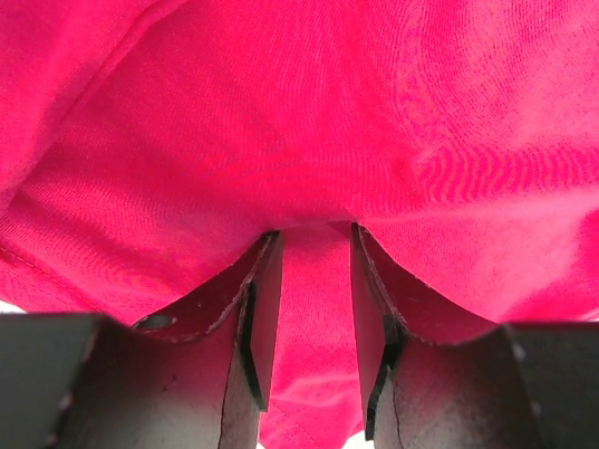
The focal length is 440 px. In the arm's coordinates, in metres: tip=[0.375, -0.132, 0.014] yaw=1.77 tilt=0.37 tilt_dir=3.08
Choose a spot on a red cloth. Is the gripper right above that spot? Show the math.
Red cloth: at (184, 85)
Where the gripper would land: (313, 233)
Gap right in the picture ≈ -0.034 m
Gap up in the picture ≈ 0.055 m
Picture right, in the arm's axes = (cos(yaw), sin(yaw)) = (cos(1.77), sin(1.77)) = (-0.198, 0.980)
Picture up, in the arm's axes = (-sin(yaw), cos(yaw)) = (-0.980, -0.198)
Move = gap right × picture right + gap up × picture up = -0.034 × (-0.198, 0.980) + 0.055 × (-0.980, -0.198) = (-0.047, -0.044) m
Target = tip + move = (0.375, -0.132) + (-0.047, -0.044) = (0.328, -0.176) m
Distance to move = √((-0.047)² + (-0.044)²) = 0.064 m
Lined up (within 0.02 m)? 0.064 ≥ 0.02, so no
